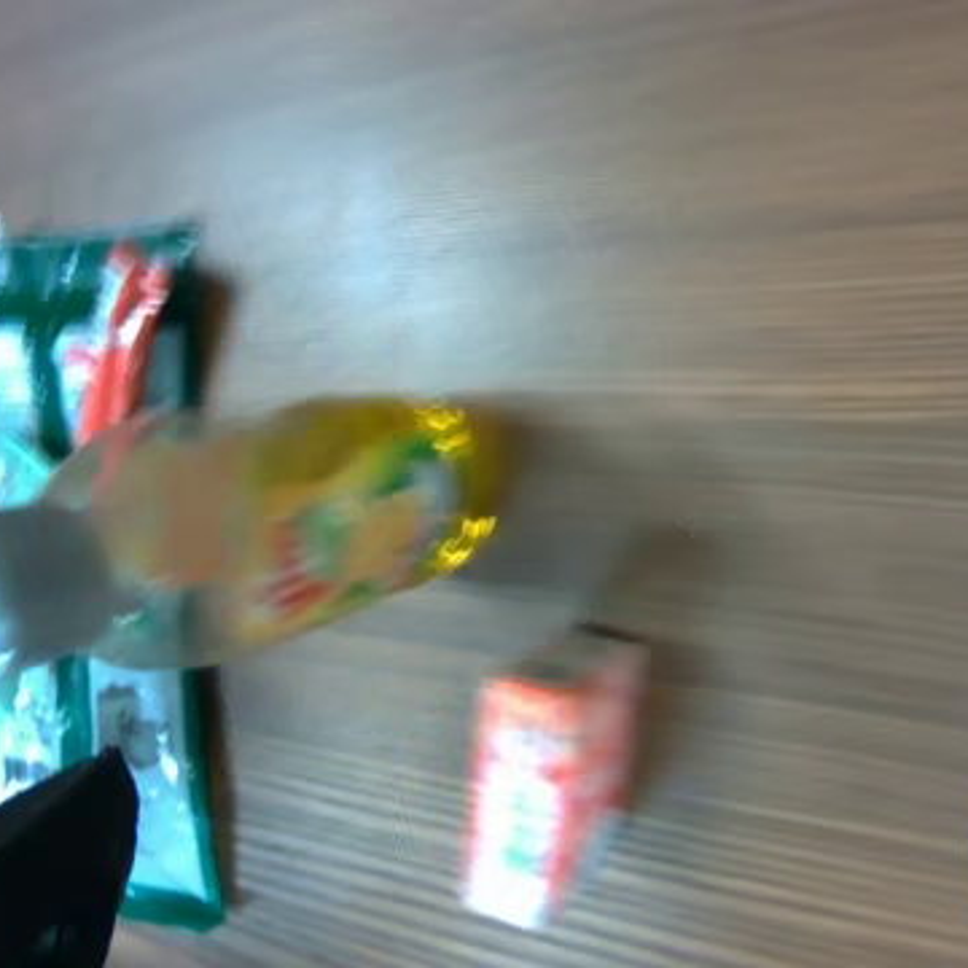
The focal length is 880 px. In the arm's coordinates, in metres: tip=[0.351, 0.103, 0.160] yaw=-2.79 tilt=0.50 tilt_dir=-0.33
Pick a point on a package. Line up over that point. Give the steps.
Package: at (555, 735)
Going straight down, the gripper lands at: (788, 537)
Offset right in the image ≈ -0.052 m
Offset up in the image ≈ -0.048 m
Image right, in the arm's axes = (cos(yaw), sin(yaw)) = (cos(-2.79), sin(-2.79)) = (-0.939, -0.344)
Image up, in the arm's axes = (-sin(yaw), cos(yaw)) = (0.344, -0.939)
Move = offset right · image right + offset up · image up = -0.052 · (-0.939, -0.344) + (-0.048) · (0.344, -0.939) = (0.032, 0.063) m
Target = tip + move = (0.351, 0.103) + (0.032, 0.063) = (0.383, 0.166) m
Distance to move = √(0.032² + 0.063²) = 0.071 m
Lined up before moving (within 0.02 m)? 0.071 ≥ 0.02, so no
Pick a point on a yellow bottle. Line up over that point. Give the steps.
Yellow bottle: at (291, 512)
Going straight down, the gripper lands at: (788, 537)
Offset right in the image ≈ -0.101 m
Offset up in the image ≈ 0.014 m
Image right, in the arm's axes = (cos(yaw), sin(yaw)) = (cos(-2.79), sin(-2.79)) = (-0.939, -0.344)
Image up, in the arm's axes = (-sin(yaw), cos(yaw)) = (0.344, -0.939)
Move = offset right · image right + offset up · image up = -0.101 · (-0.939, -0.344) + 0.014 · (0.344, -0.939) = (0.100, 0.022) m
Target = tip + move = (0.351, 0.103) + (0.100, 0.022) = (0.451, 0.125) m
Distance to move = √(0.100² + 0.022²) = 0.102 m
Lined up before moving (within 0.02 m)? 0.102 ≥ 0.02, so no
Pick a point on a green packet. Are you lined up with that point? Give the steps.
Green packet: at (76, 708)
Going straight down, the gripper lands at: (788, 537)
Offset right in the image ≈ -0.299 m
Offset up in the image ≈ -0.099 m
Image right, in the arm's axes = (cos(yaw), sin(yaw)) = (cos(-2.79), sin(-2.79)) = (-0.939, -0.344)
Image up, in the arm's axes = (-sin(yaw), cos(yaw)) = (0.344, -0.939)
Move = offset right · image right + offset up · image up = -0.299 · (-0.939, -0.344) + (-0.099) · (0.344, -0.939) = (0.247, 0.196) m
Target = tip + move = (0.351, 0.103) + (0.247, 0.196) = (0.598, 0.299) m
Distance to move = √(0.247² + 0.196²) = 0.315 m
Lined up (within 0.02 m)? 0.315 ≥ 0.02, so no
